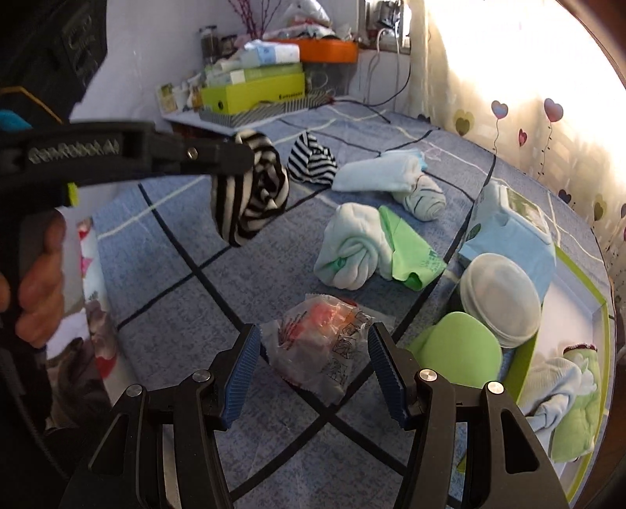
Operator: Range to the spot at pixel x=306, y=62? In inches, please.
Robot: 21.0 in
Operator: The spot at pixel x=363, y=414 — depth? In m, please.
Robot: 0.133 m
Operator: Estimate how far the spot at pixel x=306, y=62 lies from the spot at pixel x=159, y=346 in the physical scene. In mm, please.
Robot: 782 mm
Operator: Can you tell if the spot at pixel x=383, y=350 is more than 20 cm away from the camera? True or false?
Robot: false
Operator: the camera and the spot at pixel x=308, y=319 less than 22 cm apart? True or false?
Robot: true
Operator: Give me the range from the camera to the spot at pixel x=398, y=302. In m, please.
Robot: 0.184 m
